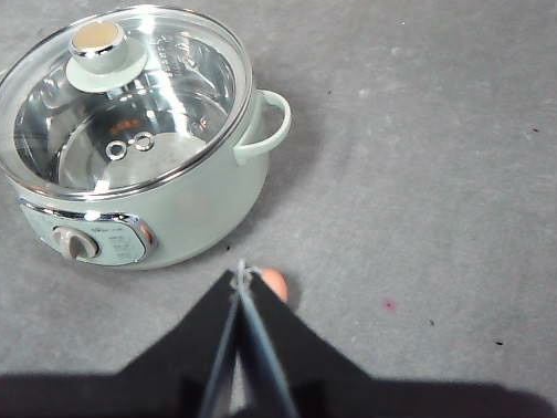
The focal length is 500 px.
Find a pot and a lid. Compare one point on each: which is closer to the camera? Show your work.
Pot: pixel (149, 187), depth ≈ 37.9 cm
Lid: pixel (122, 98), depth ≈ 51.8 cm
Comparison: 37.9 < 51.8
Closer to the camera: pot
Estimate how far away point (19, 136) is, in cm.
45.2
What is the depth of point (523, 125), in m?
0.53
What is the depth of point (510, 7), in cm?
64.1
